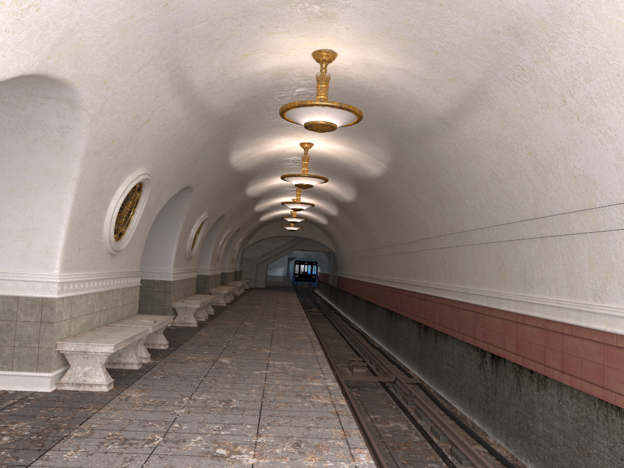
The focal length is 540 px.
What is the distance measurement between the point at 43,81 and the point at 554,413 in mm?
6445

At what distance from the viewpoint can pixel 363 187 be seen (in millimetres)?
13980

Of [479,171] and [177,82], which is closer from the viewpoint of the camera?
[177,82]

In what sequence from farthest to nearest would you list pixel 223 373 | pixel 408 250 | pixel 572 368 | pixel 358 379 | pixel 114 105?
pixel 408 250
pixel 358 379
pixel 223 373
pixel 572 368
pixel 114 105

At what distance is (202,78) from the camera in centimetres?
635

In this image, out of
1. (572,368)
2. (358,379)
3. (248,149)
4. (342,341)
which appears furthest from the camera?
(342,341)

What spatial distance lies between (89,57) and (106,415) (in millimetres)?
3126

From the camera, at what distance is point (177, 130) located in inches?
290

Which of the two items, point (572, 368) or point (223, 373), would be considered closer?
point (572, 368)

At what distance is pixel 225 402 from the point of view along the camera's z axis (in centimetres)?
559

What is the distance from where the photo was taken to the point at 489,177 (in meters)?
7.34

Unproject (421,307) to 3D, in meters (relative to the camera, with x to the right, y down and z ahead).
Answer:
(2.51, 1.68, 12.39)

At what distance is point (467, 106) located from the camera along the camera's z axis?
646cm

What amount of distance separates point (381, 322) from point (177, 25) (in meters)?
14.1

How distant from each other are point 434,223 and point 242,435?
7.08 m

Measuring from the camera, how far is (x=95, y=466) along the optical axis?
372cm

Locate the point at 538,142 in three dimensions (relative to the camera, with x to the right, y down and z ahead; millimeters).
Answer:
(2419, -980, 5774)

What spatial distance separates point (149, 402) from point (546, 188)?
15.9 feet

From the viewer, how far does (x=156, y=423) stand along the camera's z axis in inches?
187

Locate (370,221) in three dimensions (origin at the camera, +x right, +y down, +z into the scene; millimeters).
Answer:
(1801, -387, 16727)

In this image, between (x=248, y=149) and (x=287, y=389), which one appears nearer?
(x=287, y=389)

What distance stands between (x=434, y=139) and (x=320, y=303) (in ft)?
89.4

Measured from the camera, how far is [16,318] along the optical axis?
5666 mm
